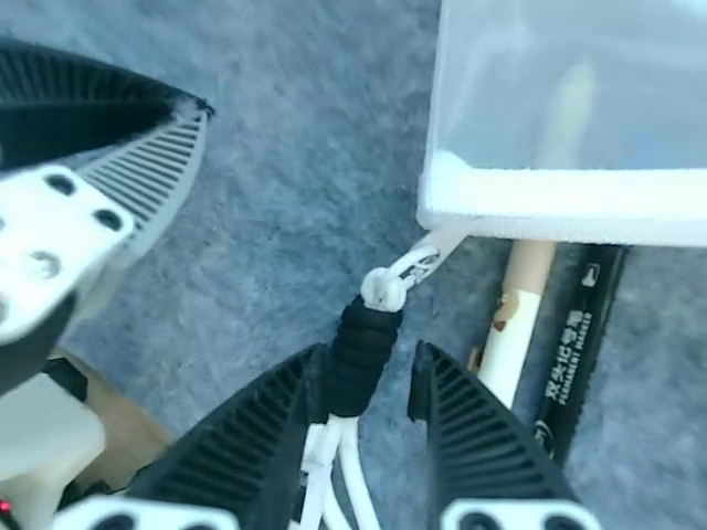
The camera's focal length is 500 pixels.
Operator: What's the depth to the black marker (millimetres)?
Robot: 128 millimetres
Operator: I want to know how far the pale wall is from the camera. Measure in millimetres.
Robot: No pale wall in view
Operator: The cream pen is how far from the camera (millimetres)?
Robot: 133 millimetres
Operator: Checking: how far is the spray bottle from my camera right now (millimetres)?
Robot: Not in frame
